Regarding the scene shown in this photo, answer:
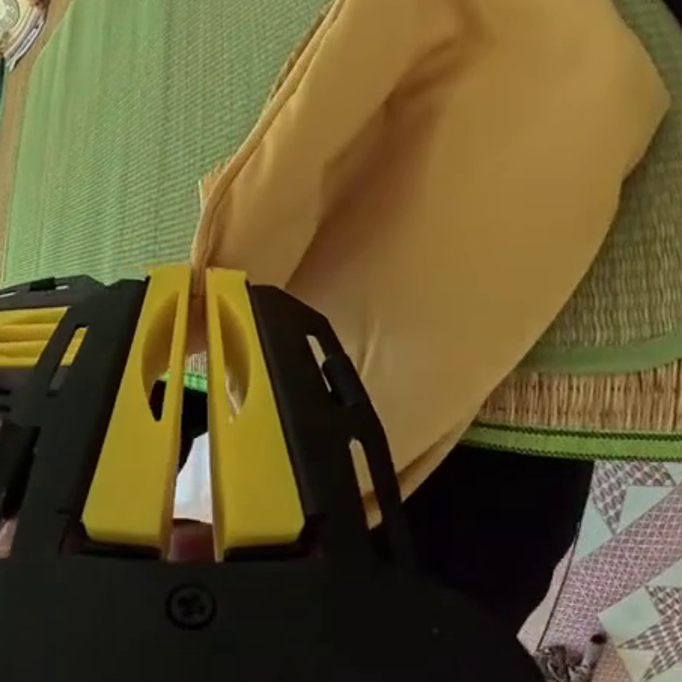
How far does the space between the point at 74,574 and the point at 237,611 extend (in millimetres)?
22

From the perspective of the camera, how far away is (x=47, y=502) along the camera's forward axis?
0.05 m

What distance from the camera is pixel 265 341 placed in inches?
3.63

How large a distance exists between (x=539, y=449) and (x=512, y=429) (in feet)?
0.05

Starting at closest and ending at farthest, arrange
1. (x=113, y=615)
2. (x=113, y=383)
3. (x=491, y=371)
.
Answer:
(x=113, y=615)
(x=113, y=383)
(x=491, y=371)

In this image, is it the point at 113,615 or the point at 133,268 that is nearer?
the point at 113,615

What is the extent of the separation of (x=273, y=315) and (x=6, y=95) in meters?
1.21

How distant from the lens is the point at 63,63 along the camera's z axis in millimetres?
502

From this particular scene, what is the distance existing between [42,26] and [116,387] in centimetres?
104.8

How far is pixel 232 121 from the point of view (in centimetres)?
29.1

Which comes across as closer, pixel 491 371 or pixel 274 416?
pixel 274 416

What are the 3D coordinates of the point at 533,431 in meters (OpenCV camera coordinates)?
(0.089, 0.041, 0.188)

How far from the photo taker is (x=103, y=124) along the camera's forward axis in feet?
1.36

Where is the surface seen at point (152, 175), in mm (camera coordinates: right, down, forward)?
(-172, -158, 351)

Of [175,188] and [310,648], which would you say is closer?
[310,648]

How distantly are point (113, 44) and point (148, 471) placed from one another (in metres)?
0.59

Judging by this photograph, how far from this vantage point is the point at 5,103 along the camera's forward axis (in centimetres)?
73.3

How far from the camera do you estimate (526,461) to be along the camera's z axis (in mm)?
191

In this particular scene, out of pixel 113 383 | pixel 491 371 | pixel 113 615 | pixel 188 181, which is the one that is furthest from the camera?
pixel 188 181

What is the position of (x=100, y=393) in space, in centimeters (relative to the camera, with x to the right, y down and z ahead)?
(-4.4, 1.1, 6.9)

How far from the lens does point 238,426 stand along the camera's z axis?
0.249 ft

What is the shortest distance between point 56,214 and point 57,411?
59.0cm

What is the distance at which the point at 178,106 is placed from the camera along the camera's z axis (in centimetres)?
32.9
